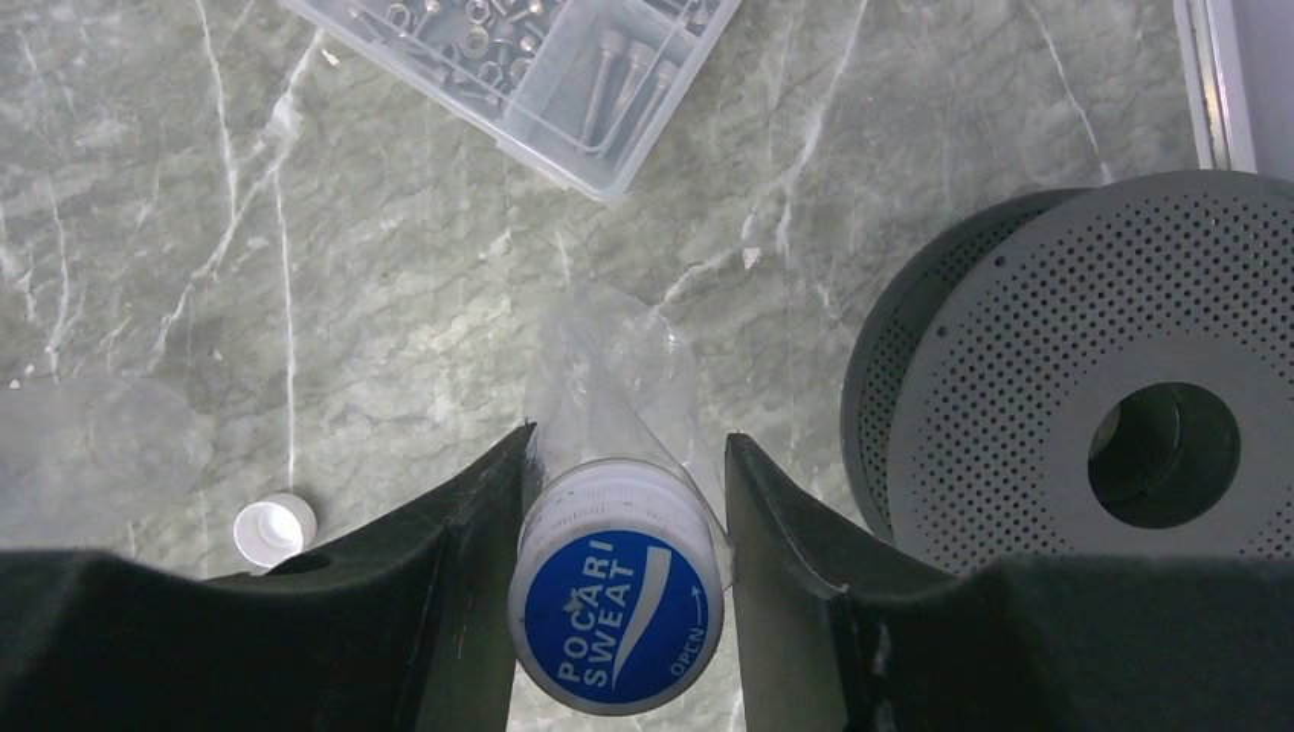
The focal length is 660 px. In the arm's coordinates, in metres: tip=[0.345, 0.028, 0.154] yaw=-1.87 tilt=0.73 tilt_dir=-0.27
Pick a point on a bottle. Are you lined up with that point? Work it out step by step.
Bottle: pixel (621, 548)
Where the gripper would land, going straight down: (633, 445)
Offset right in the image ≈ 0.003 m
Offset up in the image ≈ 0.001 m
Image right, in the arm's axes = (cos(yaw), sin(yaw)) = (cos(-1.87), sin(-1.87)) = (-0.295, -0.956)
Image up, in the arm's axes = (-sin(yaw), cos(yaw)) = (0.956, -0.295)
Move = offset right × image right + offset up × image up = 0.003 × (-0.295, -0.956) + 0.001 × (0.956, -0.295) = (0.000, -0.003) m
New position = tip + move = (0.345, 0.028) + (0.000, -0.003) = (0.345, 0.025) m
Length of the move = √(0.000² + (-0.003)²) = 0.003 m
Lined up (within 0.02 m)? 0.003 < 0.02, so yes
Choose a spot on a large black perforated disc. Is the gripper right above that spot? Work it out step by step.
Large black perforated disc: pixel (1093, 427)
Where the gripper would land, going straight down: (633, 445)
Offset right in the image ≈ 0.157 m
Offset up in the image ≈ -0.017 m, ignoring height (the point only appears above the landing spot because of the viewpoint)
Image right, in the arm's axes = (cos(yaw), sin(yaw)) = (cos(-1.87), sin(-1.87)) = (-0.295, -0.956)
Image up, in the arm's axes = (-sin(yaw), cos(yaw)) = (0.956, -0.295)
Move = offset right × image right + offset up × image up = 0.157 × (-0.295, -0.956) + (-0.017) × (0.956, -0.295) = (-0.063, -0.145) m
New position = tip + move = (0.345, 0.028) + (-0.063, -0.145) = (0.282, -0.117) m
Length of the move = √((-0.063)² + (-0.145)²) = 0.158 m
Lined up (within 0.02 m)? 0.158 ≥ 0.02, so no
